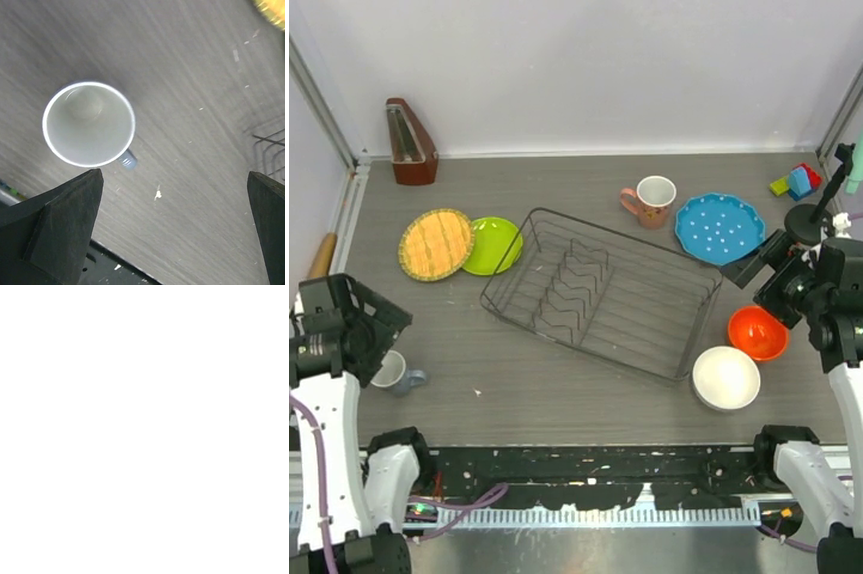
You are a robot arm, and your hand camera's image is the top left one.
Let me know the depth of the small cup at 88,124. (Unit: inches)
About 10.7 in.
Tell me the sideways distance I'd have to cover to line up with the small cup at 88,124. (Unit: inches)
Left: 3.6 in.
